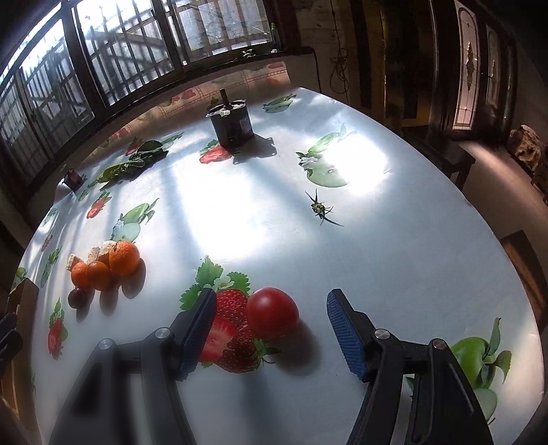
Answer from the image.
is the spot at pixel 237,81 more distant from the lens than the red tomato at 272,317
yes
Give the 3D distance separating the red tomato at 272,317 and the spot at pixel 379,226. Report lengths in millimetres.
106 millimetres
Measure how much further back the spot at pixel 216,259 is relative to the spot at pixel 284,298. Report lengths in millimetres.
55 millimetres
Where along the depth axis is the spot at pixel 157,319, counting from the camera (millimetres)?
141 millimetres
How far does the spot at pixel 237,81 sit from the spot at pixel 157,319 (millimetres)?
555 millimetres
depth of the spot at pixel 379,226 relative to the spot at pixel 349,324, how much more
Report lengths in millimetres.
63 millimetres
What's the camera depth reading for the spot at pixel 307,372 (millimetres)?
102 millimetres
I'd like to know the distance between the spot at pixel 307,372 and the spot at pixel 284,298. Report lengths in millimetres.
48 millimetres
